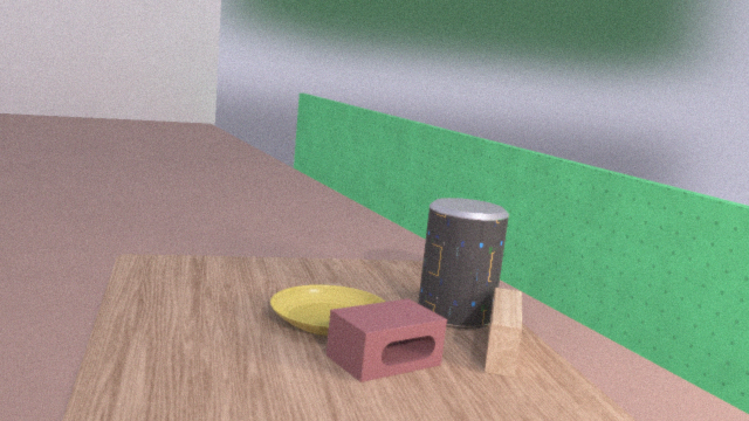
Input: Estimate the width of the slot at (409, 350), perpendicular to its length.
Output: 0.02 m.
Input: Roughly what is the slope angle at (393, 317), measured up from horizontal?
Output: 0 degrees.
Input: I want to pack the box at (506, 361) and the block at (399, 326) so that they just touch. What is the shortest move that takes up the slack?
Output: 0.03 m.
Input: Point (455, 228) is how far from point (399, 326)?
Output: 0.13 m.
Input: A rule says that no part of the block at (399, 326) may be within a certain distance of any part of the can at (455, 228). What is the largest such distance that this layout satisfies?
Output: 0.05 m.
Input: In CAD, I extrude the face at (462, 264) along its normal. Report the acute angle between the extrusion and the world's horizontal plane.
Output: 0 degrees.
